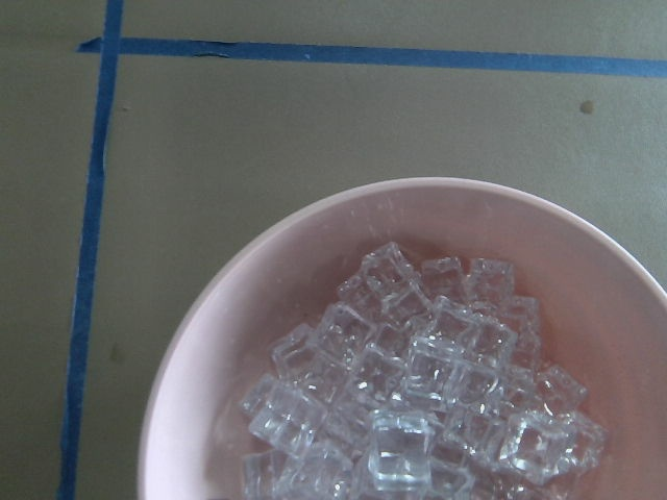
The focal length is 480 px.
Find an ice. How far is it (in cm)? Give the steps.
Position in the image: (561, 393)
Opposite edges: (544, 403), (571, 376)
Apparent size = √((571 − 544)² + (403 − 376)²) = 38 px
Actual size ≈ 1.9 cm
Depth = focal length × actual size ÷ apparent size = 480 × 1.9 ÷ 38 = 24.0 cm
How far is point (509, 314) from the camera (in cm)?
22.7
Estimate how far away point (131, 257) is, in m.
0.268
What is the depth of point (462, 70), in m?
0.277
